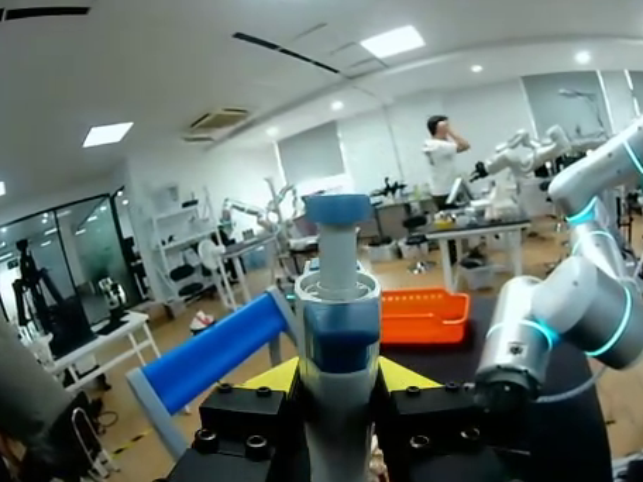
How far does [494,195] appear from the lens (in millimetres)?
2022

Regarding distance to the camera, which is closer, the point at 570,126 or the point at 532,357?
the point at 532,357

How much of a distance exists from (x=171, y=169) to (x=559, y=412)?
540.1 cm

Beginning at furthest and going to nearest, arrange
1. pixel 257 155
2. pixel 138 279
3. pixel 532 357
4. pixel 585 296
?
pixel 257 155, pixel 138 279, pixel 532 357, pixel 585 296

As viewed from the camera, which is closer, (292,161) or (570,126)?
(570,126)

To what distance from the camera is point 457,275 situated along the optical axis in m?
2.70

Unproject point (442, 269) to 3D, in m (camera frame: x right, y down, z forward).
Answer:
(1.344, 0.321, 3.150)

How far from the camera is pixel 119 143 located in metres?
3.30

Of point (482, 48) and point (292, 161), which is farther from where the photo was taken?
point (292, 161)

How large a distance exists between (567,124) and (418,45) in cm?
320.2

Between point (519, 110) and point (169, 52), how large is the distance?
5044mm

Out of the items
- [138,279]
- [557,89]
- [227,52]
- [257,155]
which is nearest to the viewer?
[227,52]

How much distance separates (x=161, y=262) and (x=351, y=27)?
4.17 meters

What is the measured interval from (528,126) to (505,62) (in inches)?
51.37

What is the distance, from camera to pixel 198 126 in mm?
3886

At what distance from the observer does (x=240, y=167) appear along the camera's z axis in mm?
5827

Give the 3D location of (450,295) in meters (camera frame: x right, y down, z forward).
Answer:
(0.346, 0.146, 0.745)

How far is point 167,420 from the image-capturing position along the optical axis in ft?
0.93

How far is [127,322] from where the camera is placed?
1.54 m

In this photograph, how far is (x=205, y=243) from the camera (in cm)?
305.9

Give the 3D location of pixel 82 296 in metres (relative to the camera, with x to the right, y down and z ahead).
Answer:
(-4.356, 0.964, 4.088)

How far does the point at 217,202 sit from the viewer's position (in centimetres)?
530.5

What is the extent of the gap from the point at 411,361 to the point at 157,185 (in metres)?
4.88
